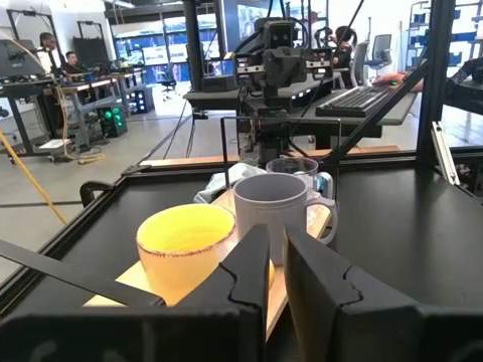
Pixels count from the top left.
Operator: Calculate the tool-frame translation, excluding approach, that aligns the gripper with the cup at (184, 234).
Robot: Aligning the claw with the cup at (184, 234) in the tool frame takes 67 millimetres to the left and 90 millimetres down.
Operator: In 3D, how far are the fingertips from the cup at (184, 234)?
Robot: The Euclidean distance from the gripper fingertips to the cup at (184, 234) is 202 millimetres.
